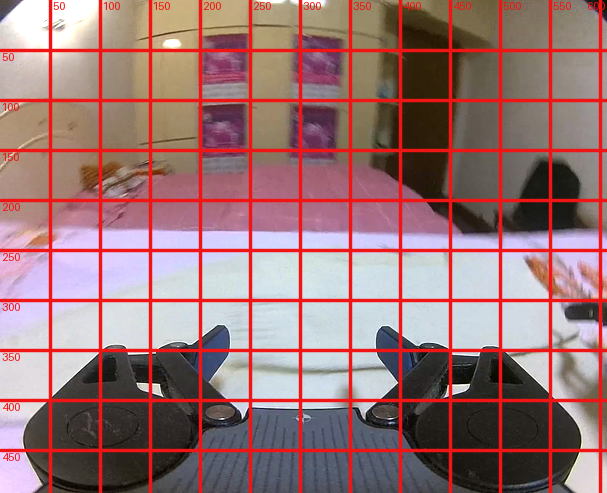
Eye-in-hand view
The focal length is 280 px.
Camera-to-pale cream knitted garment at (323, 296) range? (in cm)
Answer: ~25 cm
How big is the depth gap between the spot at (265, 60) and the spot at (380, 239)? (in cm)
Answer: ~147 cm
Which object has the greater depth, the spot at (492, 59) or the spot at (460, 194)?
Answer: the spot at (460, 194)
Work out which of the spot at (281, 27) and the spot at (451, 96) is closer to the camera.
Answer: the spot at (281, 27)
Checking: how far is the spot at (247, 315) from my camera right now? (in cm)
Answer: ~22 cm
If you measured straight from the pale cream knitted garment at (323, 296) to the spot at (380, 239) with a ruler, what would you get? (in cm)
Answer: ~13 cm
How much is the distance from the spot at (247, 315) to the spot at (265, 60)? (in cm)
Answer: ~234 cm
